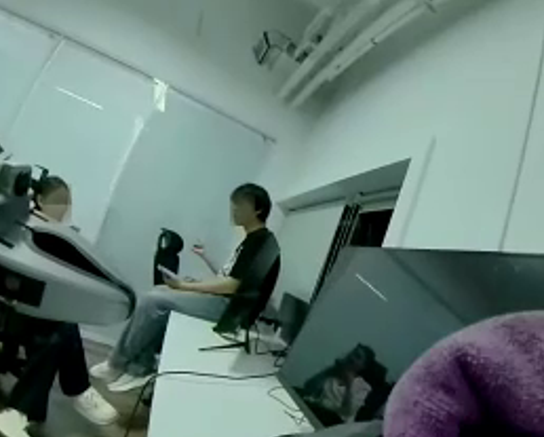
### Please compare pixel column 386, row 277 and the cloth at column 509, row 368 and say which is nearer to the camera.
The cloth at column 509, row 368

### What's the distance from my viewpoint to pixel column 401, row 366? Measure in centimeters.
Around 39.9 centimeters

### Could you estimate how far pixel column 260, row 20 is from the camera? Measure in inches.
Around 139.7 inches

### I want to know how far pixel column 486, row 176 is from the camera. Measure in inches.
Around 35.6 inches

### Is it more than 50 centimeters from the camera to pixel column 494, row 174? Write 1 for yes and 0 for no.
1

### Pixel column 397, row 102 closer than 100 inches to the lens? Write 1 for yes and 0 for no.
1

